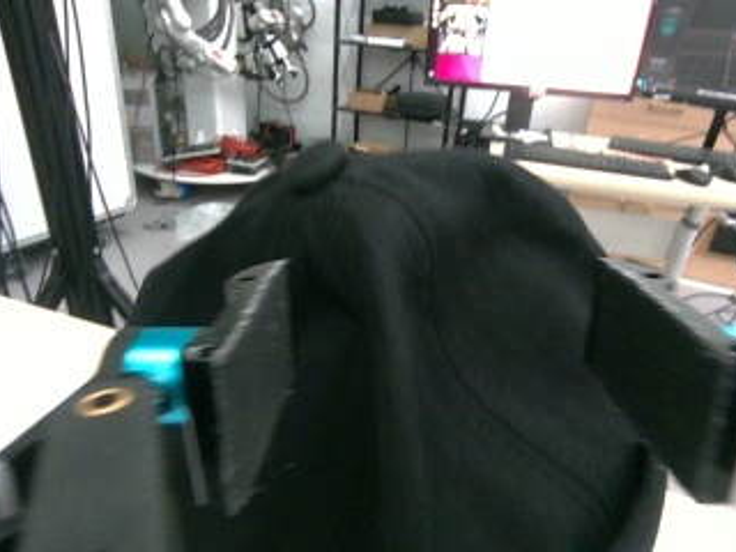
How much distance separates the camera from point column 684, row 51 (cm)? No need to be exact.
143
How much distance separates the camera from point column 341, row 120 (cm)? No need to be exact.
326
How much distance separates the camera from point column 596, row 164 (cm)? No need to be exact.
131
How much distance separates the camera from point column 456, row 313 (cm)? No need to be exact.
13
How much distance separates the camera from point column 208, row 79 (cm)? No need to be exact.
273
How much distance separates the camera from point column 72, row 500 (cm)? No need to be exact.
5
